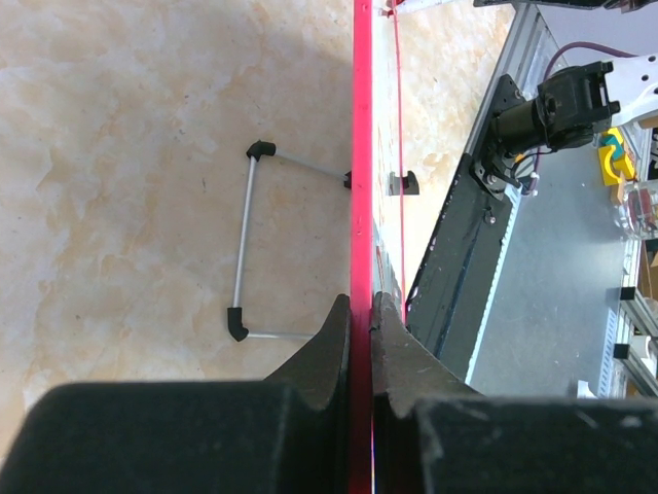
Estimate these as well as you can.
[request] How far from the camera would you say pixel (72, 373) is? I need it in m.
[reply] ~0.271 metres.
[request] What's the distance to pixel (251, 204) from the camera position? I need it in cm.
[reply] ~35.6 centimetres.
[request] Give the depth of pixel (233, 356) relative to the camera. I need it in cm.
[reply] ~33.3 centimetres.
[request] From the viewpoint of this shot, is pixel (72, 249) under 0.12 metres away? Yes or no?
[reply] No.
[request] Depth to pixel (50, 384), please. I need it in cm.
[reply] ~26.4 centimetres.
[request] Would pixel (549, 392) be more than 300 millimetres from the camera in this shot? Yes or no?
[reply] Yes.
